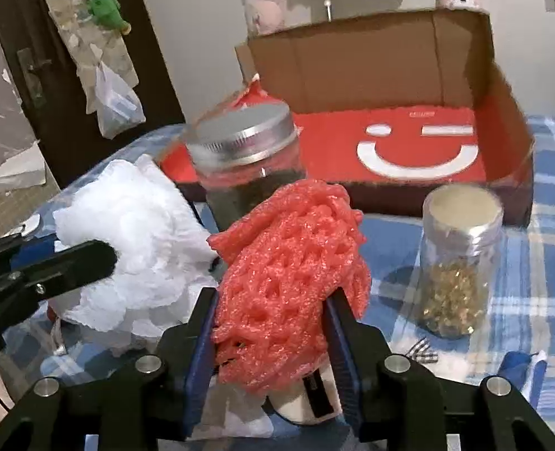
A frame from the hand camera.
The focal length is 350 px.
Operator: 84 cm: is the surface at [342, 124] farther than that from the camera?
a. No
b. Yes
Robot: a. No
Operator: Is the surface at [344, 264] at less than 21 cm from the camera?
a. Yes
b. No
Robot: a. Yes
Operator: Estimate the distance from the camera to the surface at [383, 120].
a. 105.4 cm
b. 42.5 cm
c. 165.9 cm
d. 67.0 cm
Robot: b. 42.5 cm
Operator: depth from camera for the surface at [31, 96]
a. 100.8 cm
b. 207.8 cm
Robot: a. 100.8 cm
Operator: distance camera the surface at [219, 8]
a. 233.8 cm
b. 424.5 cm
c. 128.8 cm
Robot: c. 128.8 cm
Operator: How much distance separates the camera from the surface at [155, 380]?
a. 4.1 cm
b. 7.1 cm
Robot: b. 7.1 cm
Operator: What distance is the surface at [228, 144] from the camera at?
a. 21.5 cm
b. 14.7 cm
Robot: b. 14.7 cm
